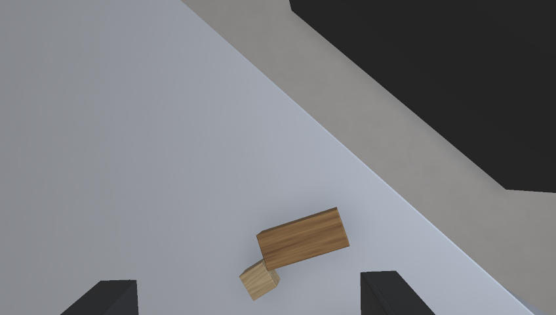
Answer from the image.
Along where the gripper points, the separation between its tips and the block @ <259, 279> is 27.0 cm.
Taken left-right from the claw, the block @ <302, 239> is located 4.0 cm to the right.
The remaining forward travel before the fingers are even with the block @ <302, 239> is 26.2 cm.
Per the wrist feed, pointing the jaws at point <218, 115> needs a move up.
The distance separating point <187, 274> from the fingertips is 35.4 cm.
